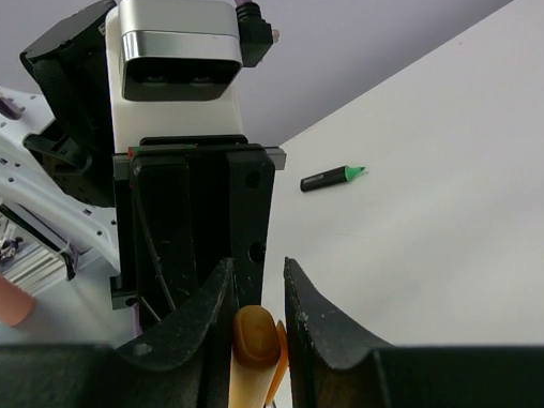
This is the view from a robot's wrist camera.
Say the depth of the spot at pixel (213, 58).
around 145mm
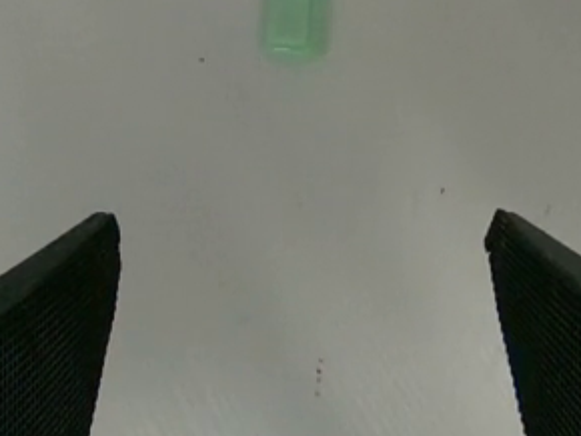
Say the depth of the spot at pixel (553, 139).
around 292mm
